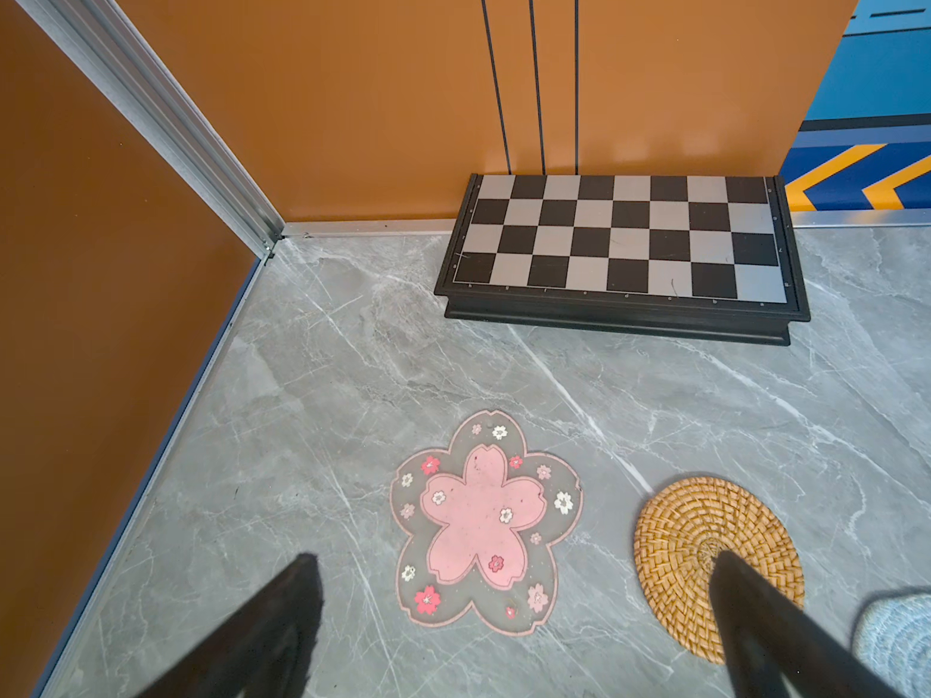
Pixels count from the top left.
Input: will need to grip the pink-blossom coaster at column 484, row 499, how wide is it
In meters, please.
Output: ~0.142 m.
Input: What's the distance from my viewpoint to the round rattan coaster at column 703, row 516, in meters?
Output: ~0.288 m.
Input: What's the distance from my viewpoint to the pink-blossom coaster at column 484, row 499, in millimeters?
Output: ~318 mm.
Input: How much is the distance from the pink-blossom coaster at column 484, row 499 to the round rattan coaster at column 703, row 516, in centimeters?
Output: ~16.2 cm.
